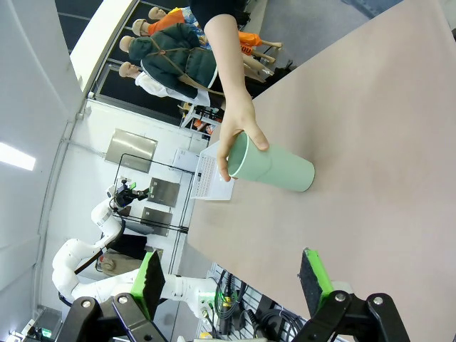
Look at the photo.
So how far away from us is the mint cup @ (x=274, y=167) in this picture, in inches? A rough figure will do.
18 inches
I need the width of the mint cup @ (x=274, y=167). Give it in inches. A rough figure will do.
3 inches
Actual length of the mint cup @ (x=274, y=167), please. Give it in inches. A rough figure will do.
7 inches
